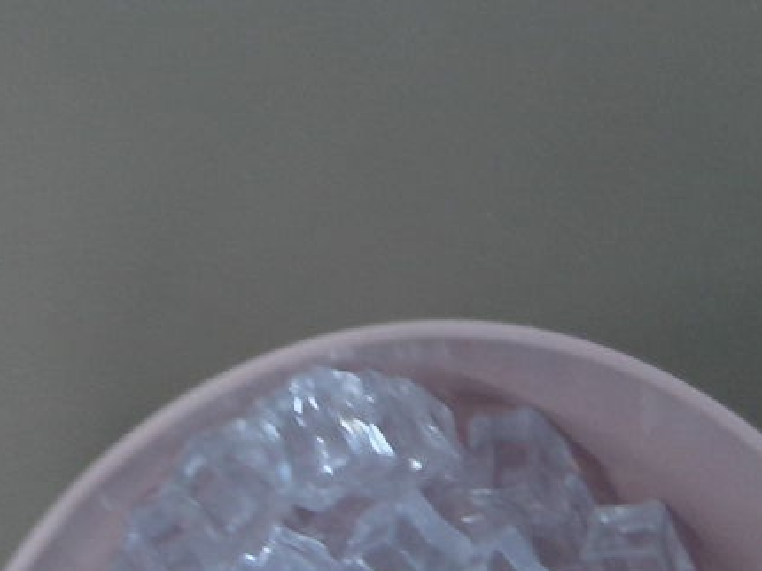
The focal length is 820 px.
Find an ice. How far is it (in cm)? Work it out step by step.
Pixel: (637, 555)
Edge pixels: (584, 557), (681, 545)
Span in the image = sqrt((681 - 584)**2 + (557 - 545)**2) = 98 px
Physical span ~ 2.5 cm
Distance = focal length * physical span / span in the image = 820 * 2.5 / 98 = 20.9 cm
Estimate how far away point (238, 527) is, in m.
0.195
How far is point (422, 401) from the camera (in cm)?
21.0
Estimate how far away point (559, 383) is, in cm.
21.1
